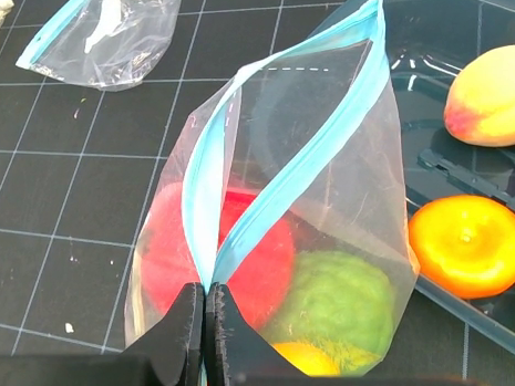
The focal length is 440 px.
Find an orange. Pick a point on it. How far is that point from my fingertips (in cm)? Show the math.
Where the fingertips would meet: at (205, 298), depth ≈ 14.9 cm
Orange: at (471, 246), depth ≈ 31.1 cm
Forward = object depth - fingertip depth = 31.1 - 14.9 = 16.2 cm
Right of the fingertips ≈ 18.9 cm
Down from the fingertips ≈ -1.8 cm
Distance = sqrt(forward^2 + right^2 + down^2) = sqrt(16.2^2 + 18.9^2 + (-1.8)^2) = 25.0 cm
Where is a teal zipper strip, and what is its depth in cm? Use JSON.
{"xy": [60, 20], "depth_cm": 57.4}
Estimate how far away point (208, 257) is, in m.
0.133
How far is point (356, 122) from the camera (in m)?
0.143
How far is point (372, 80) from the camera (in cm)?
14.5
